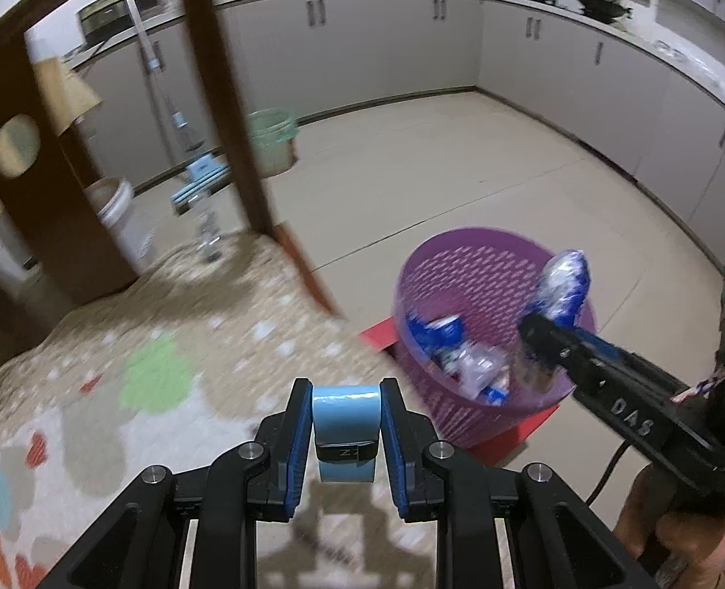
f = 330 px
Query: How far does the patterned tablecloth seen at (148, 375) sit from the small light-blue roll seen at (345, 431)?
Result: 222 mm
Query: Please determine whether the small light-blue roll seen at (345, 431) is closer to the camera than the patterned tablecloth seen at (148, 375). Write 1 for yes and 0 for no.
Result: 1
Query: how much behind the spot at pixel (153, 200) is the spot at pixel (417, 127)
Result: 271 mm
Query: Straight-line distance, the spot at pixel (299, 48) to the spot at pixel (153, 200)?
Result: 949 mm
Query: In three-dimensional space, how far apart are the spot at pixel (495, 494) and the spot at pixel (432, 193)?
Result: 1115 mm
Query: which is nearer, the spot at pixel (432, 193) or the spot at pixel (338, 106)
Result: the spot at pixel (432, 193)
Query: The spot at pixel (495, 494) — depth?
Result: 62 mm
